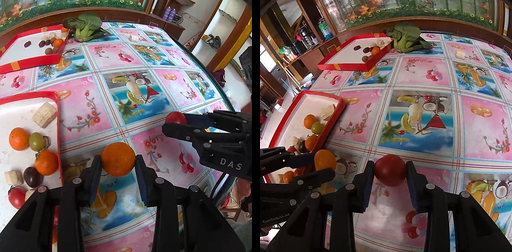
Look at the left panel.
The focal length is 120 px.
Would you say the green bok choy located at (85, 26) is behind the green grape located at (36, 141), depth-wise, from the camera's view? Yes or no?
Yes
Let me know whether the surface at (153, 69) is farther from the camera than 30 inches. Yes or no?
No
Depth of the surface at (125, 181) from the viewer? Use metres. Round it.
0.16
